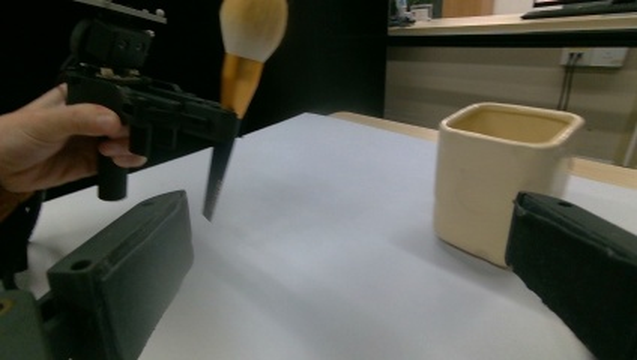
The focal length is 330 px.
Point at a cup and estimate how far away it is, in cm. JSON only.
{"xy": [507, 176], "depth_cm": 22.0}
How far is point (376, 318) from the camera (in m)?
0.23
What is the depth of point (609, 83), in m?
1.14
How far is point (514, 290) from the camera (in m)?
0.24
